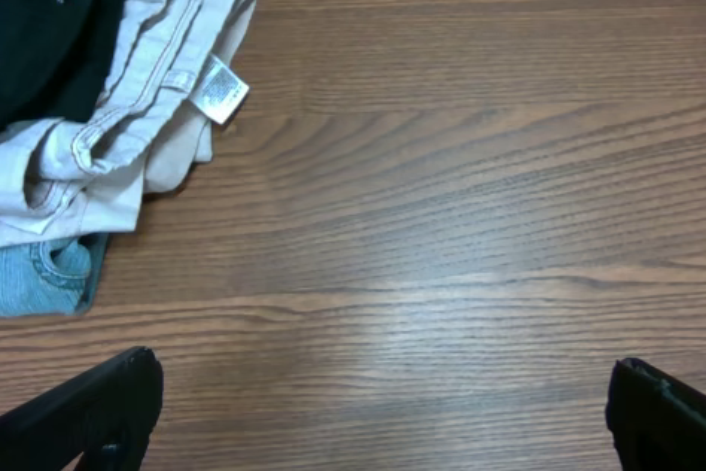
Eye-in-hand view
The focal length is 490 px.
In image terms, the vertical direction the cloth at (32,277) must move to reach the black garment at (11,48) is up.
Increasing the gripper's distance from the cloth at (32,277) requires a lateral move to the right.
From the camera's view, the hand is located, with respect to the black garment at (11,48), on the right.
